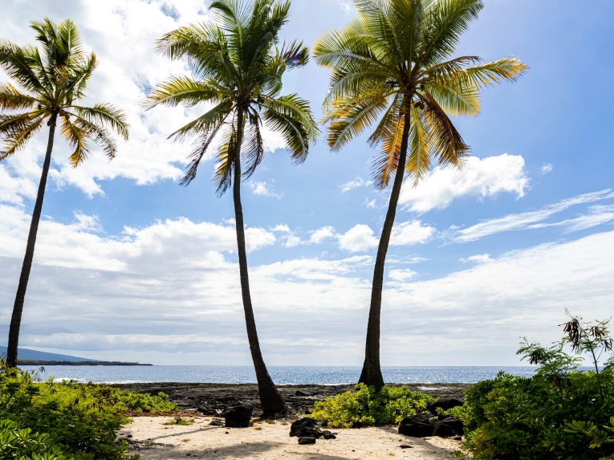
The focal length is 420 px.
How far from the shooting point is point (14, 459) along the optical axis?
2.78 meters

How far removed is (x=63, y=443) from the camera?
4196mm

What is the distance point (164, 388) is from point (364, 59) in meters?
17.9

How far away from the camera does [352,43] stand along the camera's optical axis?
44.4ft

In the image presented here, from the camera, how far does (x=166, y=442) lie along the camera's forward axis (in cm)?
763

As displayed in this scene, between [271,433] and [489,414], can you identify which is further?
[271,433]

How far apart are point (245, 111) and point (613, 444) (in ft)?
42.6

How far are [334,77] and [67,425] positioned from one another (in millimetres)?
12167

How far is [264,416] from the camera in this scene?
11.4 m

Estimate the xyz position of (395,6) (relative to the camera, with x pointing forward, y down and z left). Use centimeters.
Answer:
(1288, -692, -273)

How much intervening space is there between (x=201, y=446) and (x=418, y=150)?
12.6 meters

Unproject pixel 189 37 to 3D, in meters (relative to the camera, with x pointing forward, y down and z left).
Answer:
(13.25, -6.10, 3.71)

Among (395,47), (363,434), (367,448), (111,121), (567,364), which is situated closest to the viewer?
(567,364)

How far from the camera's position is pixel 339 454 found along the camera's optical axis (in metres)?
6.71

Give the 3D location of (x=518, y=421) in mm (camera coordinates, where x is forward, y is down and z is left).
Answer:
(4799, 2207, -2432)

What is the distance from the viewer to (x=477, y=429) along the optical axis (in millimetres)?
5238

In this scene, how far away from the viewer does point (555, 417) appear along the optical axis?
4.51 metres

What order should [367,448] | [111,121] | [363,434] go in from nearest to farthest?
[367,448] < [363,434] < [111,121]

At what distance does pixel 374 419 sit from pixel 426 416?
1.43 metres

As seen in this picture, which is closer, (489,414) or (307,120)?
(489,414)

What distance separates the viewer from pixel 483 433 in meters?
5.03

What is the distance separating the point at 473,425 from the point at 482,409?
647 mm
